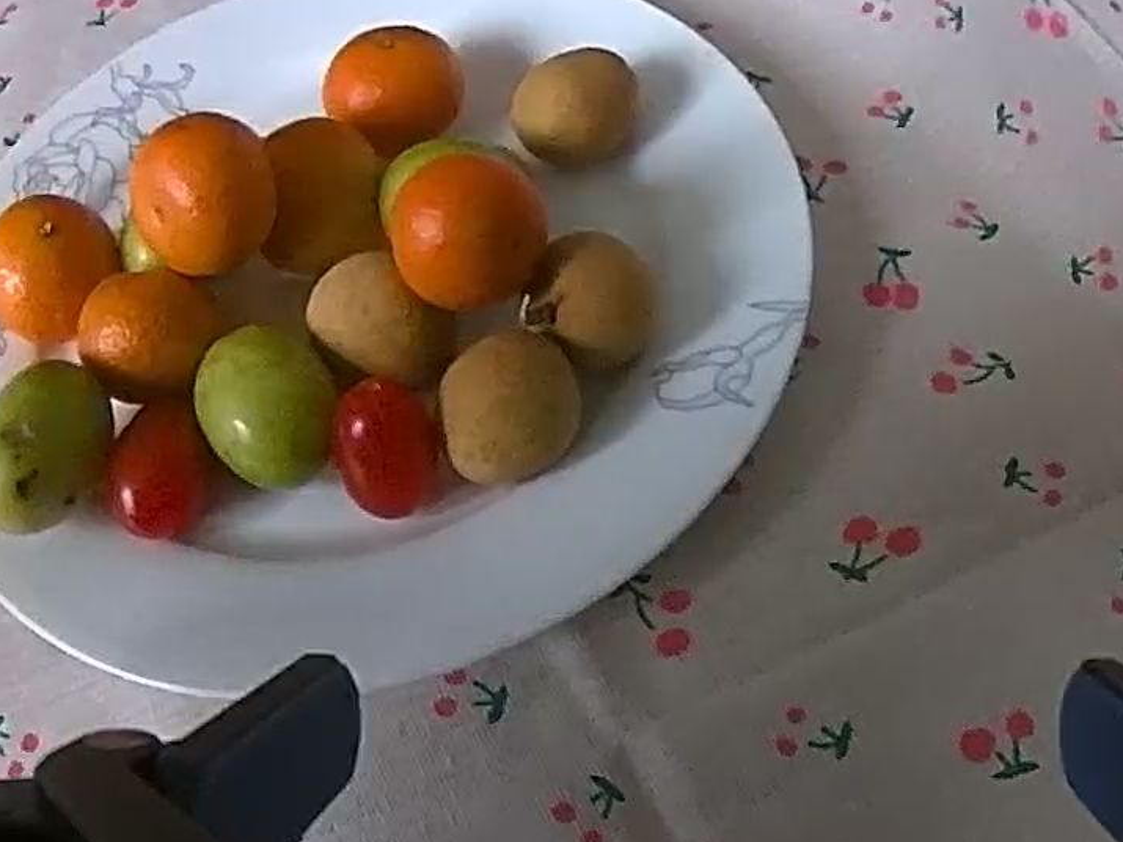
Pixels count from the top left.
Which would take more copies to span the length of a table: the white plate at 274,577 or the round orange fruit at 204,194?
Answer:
the round orange fruit
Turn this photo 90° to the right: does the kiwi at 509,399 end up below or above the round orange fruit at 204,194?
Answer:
below
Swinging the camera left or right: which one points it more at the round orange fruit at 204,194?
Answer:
left
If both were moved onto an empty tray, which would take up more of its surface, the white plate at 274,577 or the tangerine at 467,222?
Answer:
the white plate
